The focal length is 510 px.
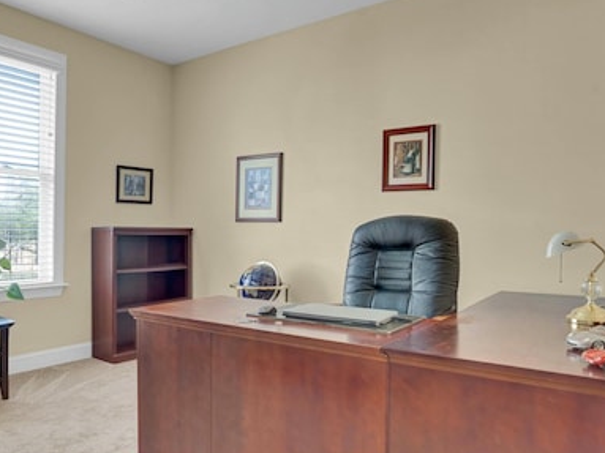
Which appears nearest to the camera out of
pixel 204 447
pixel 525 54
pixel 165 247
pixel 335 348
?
pixel 335 348

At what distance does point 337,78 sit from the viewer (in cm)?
410

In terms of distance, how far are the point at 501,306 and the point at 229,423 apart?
4.52 feet

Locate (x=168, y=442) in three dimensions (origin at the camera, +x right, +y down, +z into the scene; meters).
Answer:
(-0.57, 0.92, 2.09)

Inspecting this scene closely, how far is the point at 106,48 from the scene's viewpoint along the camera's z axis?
449 centimetres

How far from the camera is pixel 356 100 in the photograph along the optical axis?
4005 millimetres

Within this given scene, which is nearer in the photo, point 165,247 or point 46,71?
point 46,71

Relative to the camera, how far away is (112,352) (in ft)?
13.6

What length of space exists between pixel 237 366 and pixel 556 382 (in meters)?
1.04

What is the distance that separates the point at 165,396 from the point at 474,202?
236cm

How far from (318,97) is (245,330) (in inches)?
108

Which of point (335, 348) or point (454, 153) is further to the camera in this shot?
point (454, 153)

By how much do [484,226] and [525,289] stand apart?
1.51ft

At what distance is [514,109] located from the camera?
133 inches

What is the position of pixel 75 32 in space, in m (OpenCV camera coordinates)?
(-1.91, -1.62, 4.21)

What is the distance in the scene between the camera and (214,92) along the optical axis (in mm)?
4840

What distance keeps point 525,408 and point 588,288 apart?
0.83m

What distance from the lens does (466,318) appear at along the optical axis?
6.86ft

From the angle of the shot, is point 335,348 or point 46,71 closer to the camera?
point 335,348

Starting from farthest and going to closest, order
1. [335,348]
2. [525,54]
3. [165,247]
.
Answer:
[165,247], [525,54], [335,348]

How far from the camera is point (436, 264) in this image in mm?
2615

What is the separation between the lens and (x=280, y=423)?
69.4 inches

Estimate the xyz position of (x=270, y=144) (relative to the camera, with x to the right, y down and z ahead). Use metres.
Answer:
(-0.28, -0.70, 4.45)
